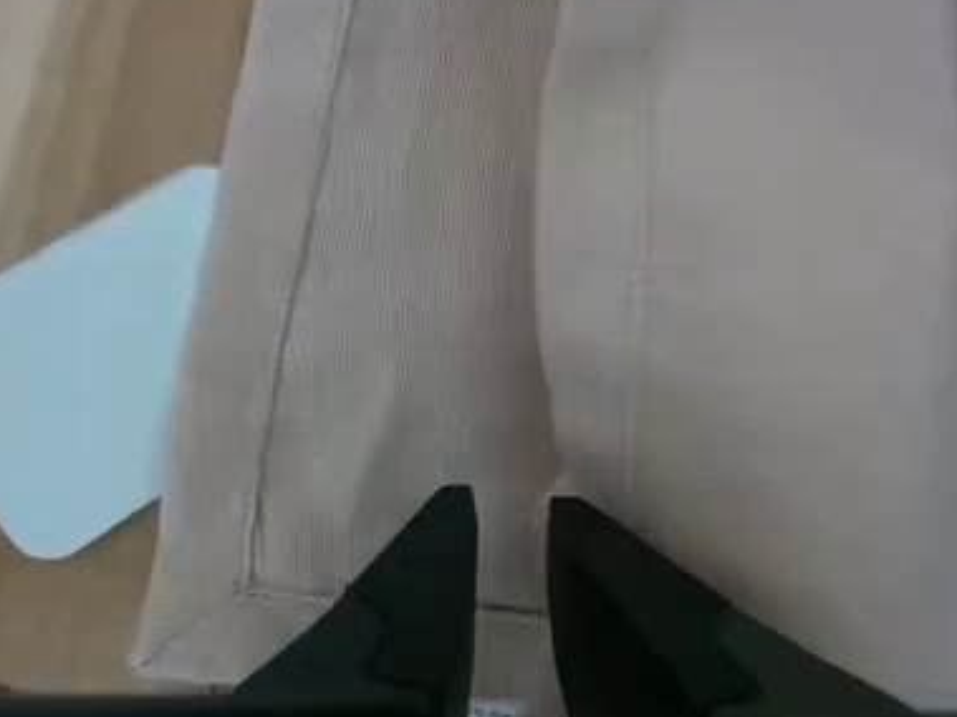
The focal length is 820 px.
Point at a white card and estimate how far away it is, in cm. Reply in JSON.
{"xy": [34, 372], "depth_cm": 10.7}
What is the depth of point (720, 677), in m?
0.062
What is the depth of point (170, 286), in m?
0.110
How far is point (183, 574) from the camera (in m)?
0.109
